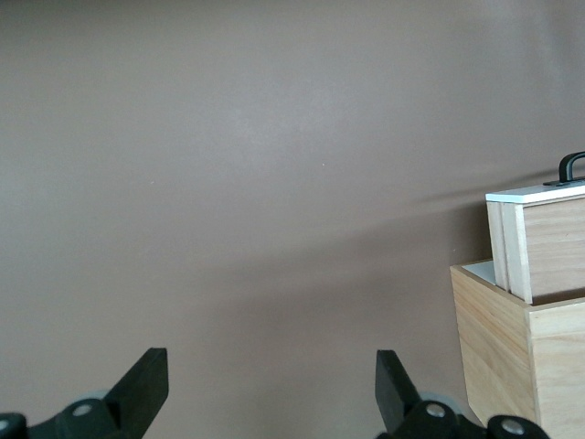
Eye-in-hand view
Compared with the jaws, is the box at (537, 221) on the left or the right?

right

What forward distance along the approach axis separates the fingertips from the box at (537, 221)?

26.1 centimetres

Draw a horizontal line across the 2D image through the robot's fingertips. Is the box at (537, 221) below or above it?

above

